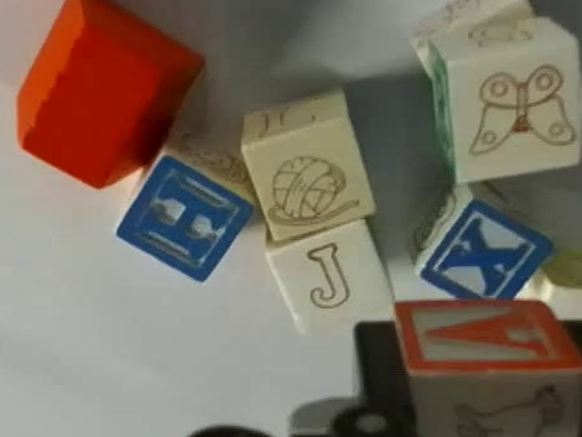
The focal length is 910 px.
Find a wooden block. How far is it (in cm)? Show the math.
Location: (114, 72)
Edge pixels: (61, 168), (141, 20)
Size in pixels = √((141 − 61)² + (168 − 20)²) = 168 px
Real size ≈ 4.6 cm
Depth = focal length × real size / size in pixels = 910 × 4.6 / 168 = 24.9 cm
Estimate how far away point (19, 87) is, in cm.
26.4
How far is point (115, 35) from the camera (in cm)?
23.1
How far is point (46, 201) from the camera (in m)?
0.282
